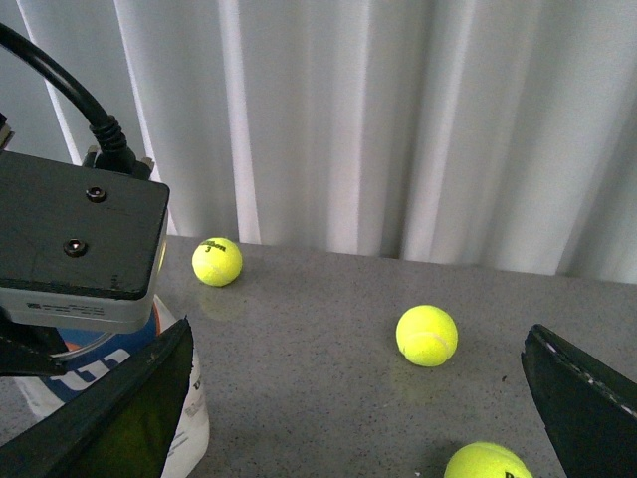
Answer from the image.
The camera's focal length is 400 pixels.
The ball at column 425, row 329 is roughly 6.6 cm across.
